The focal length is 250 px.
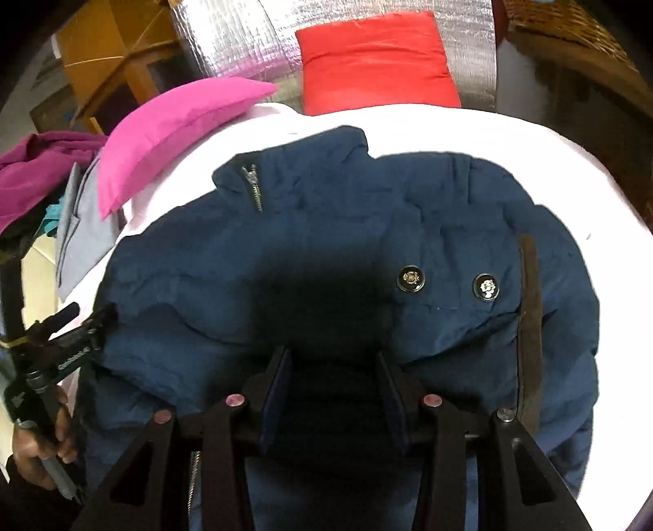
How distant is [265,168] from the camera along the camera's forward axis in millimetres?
224

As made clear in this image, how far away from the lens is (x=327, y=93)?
18.13 inches

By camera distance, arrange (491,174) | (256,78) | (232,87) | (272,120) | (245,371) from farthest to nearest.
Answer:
(256,78) > (272,120) > (232,87) > (491,174) > (245,371)

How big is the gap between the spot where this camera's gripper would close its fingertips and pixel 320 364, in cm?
1.6

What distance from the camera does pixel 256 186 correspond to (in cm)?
22.4

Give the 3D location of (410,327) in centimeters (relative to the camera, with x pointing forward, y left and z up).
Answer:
(11.0, -3.7, -1.9)

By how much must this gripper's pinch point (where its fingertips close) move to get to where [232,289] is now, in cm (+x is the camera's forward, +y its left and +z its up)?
(0.7, 5.7, 3.4)

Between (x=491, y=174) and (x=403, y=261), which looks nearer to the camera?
(x=403, y=261)

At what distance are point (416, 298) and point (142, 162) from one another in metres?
0.478

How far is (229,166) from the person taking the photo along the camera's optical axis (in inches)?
9.08

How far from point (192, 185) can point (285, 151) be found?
0.259 meters

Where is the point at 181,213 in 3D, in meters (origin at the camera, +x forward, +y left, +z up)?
(0.262, 0.184, 0.090)

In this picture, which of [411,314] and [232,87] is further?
[232,87]

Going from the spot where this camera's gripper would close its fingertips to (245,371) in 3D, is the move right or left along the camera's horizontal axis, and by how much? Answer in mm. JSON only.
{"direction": "left", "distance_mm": 42}

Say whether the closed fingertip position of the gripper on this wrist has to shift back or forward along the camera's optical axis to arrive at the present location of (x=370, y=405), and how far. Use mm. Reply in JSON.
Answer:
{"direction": "back", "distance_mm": 29}

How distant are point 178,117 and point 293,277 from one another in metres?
0.405

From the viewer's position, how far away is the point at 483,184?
0.527ft

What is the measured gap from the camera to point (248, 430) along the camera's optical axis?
0.065m

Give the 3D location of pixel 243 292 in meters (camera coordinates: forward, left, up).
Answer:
(0.134, 0.048, -0.003)

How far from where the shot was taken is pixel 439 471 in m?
0.043

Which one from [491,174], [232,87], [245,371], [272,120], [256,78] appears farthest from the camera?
[256,78]

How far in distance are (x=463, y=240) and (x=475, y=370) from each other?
7.1 cm

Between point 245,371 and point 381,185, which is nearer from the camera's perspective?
point 245,371

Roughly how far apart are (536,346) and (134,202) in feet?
2.208

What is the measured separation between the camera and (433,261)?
12.3 cm

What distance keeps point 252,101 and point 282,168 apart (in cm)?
26.1

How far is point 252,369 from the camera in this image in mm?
112
